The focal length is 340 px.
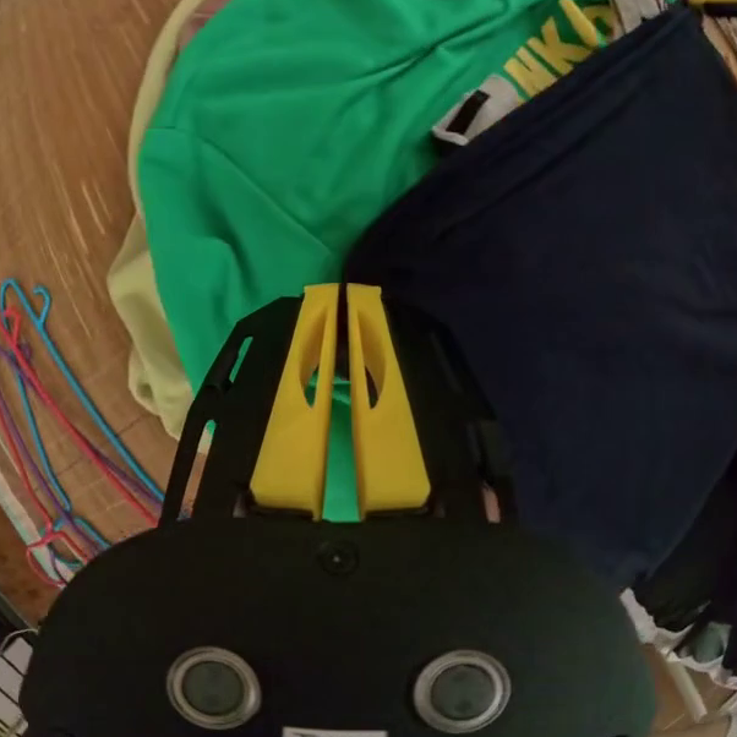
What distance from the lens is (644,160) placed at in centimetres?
18.1

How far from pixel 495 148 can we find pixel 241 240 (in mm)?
168

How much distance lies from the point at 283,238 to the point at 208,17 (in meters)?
0.201

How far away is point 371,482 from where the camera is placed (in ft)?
0.232

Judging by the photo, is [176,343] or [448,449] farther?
[176,343]

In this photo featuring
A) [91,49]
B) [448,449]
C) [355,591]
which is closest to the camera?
[355,591]

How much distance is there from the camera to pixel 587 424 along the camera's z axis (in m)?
0.215

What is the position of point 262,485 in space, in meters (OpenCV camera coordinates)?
(-0.021, 0.025, 0.068)

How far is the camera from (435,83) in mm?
171

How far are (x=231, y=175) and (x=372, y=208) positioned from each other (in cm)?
9.0

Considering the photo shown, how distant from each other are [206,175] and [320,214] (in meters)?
0.078

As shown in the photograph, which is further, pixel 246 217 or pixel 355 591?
pixel 246 217

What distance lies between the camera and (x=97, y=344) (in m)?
0.265

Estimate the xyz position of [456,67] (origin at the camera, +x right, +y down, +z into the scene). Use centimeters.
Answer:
(6.6, -20.2, 17.2)

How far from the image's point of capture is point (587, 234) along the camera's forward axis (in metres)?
0.191

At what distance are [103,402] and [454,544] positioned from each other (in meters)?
0.348

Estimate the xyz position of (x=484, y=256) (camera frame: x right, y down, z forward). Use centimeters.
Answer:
(7.4, -6.8, 20.2)

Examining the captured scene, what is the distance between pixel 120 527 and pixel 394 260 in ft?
1.300

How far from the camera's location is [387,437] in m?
0.078

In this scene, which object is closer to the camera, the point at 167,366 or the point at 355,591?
the point at 355,591

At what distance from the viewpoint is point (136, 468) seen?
291mm

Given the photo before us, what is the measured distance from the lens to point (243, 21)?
0.142 meters

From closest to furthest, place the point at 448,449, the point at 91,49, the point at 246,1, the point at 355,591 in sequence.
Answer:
1. the point at 355,591
2. the point at 448,449
3. the point at 246,1
4. the point at 91,49
